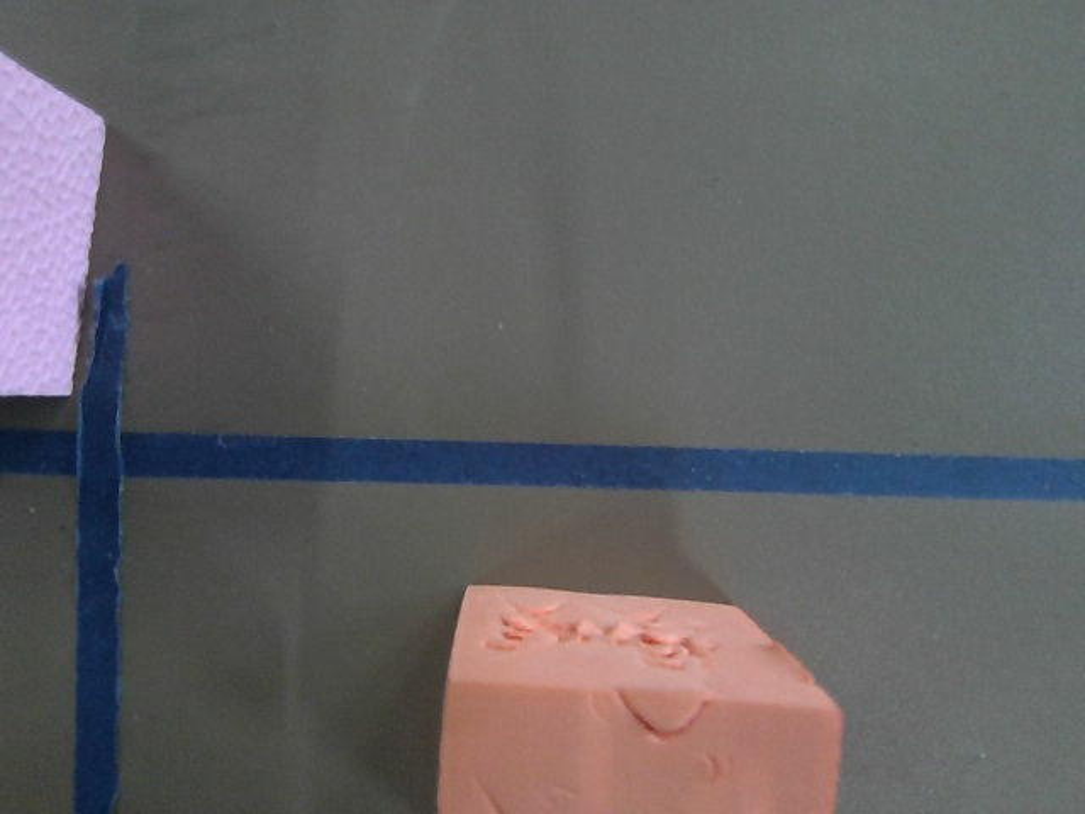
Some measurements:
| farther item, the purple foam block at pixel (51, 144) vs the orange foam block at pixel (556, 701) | the purple foam block |
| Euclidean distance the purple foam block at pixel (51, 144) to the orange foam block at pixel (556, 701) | 5.5 in |
